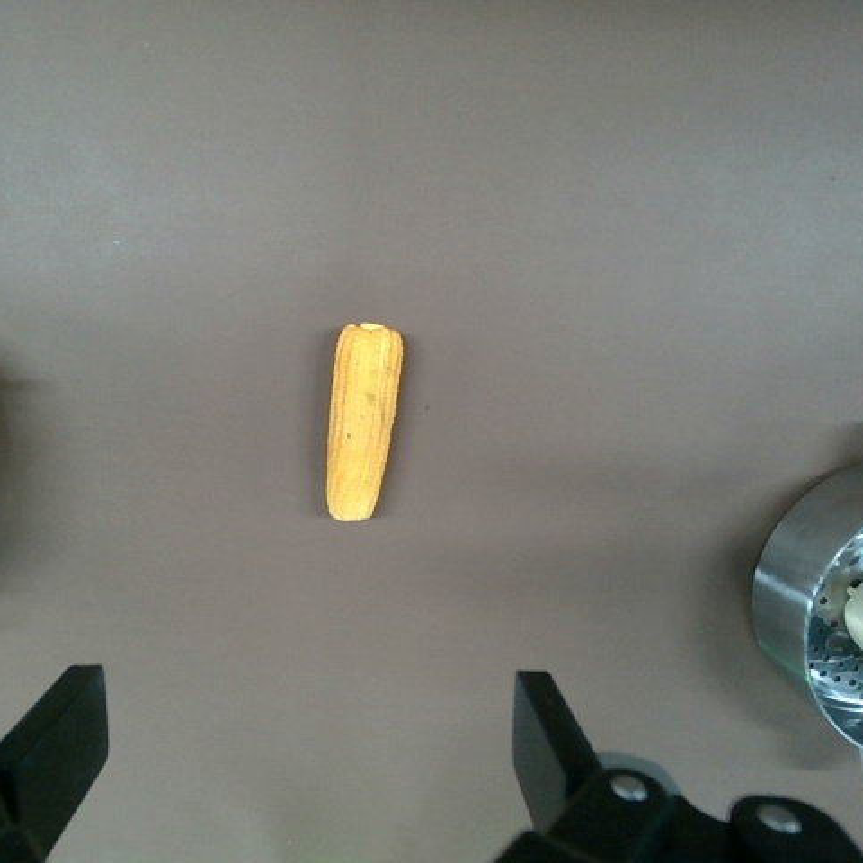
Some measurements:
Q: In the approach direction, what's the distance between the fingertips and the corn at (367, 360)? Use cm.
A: 36.8 cm
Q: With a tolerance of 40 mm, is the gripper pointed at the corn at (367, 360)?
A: nope
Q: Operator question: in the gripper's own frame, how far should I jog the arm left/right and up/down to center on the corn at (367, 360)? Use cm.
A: right: 1.8 cm / up: 7.3 cm
